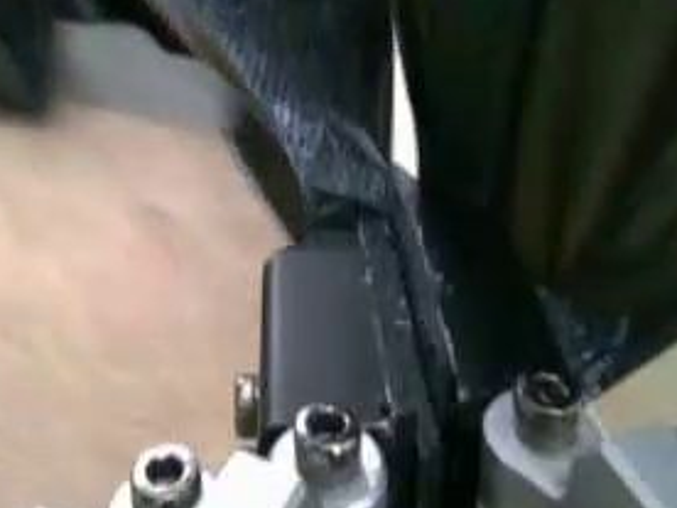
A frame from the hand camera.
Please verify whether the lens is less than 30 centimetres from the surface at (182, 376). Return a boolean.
false
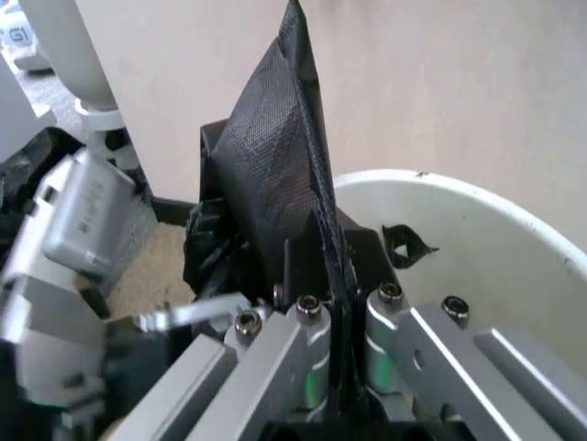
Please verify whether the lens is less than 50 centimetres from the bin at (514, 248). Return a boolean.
true
